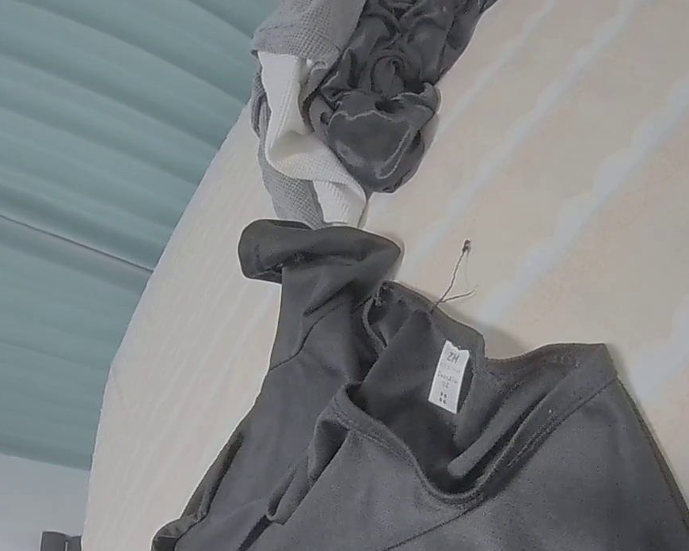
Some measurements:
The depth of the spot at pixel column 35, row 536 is 70 inches.
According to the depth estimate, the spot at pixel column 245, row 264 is 12 inches from the camera.
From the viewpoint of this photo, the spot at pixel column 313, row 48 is 12 inches away.
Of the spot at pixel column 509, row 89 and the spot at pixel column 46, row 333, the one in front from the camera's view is the spot at pixel column 509, row 89.
